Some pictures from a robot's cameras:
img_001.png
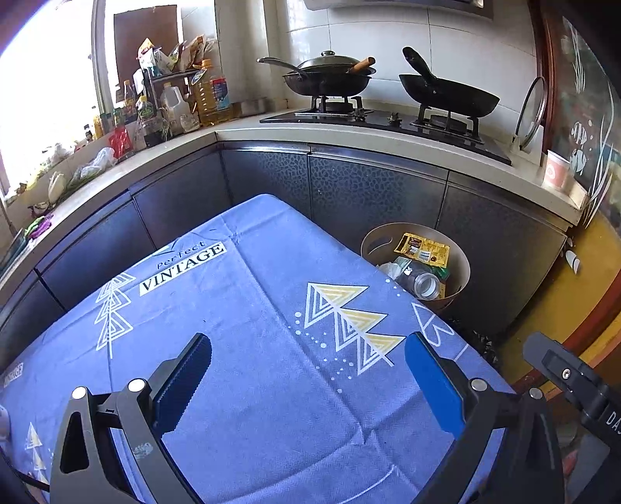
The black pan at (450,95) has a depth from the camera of 40.4 cm.
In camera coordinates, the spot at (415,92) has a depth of 48.4 cm.
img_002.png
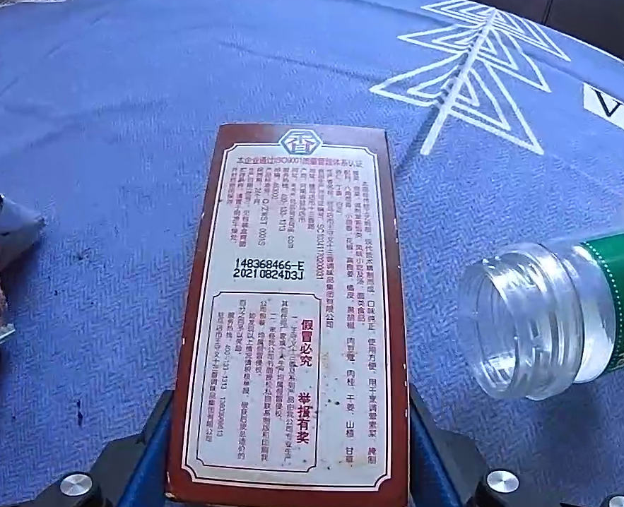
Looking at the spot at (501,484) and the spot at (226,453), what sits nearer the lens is the spot at (501,484).
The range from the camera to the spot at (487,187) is 16.9 cm.
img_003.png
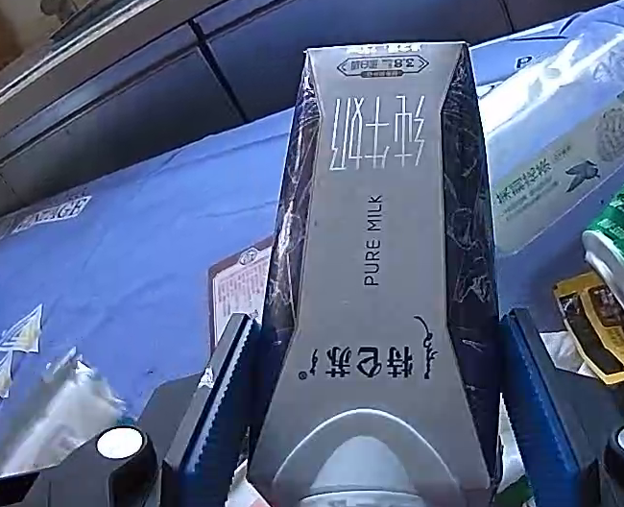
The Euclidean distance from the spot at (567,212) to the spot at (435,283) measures 19.8 cm.
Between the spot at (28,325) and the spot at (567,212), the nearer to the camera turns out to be the spot at (567,212).
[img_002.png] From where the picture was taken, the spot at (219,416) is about 9.7 cm away.
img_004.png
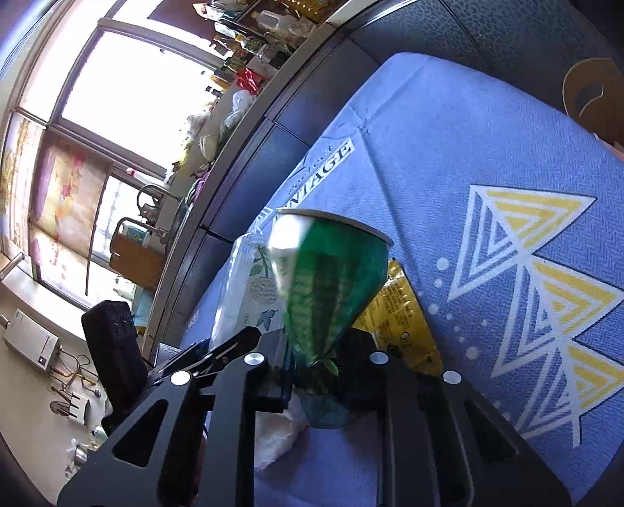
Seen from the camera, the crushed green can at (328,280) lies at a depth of 7.9 cm.
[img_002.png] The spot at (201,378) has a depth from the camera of 10.2 cm.
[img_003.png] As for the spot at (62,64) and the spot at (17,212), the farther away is the spot at (17,212).
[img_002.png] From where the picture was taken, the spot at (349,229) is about 12.4 cm away.
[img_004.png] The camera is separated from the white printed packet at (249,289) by 20.4 cm.
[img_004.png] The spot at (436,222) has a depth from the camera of 13.4 cm.
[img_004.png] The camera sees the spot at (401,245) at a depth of 15.1 cm.
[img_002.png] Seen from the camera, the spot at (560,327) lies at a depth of 8.9 cm.
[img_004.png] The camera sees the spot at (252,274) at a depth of 20.4 cm.
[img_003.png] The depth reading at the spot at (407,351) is 10.7 cm.
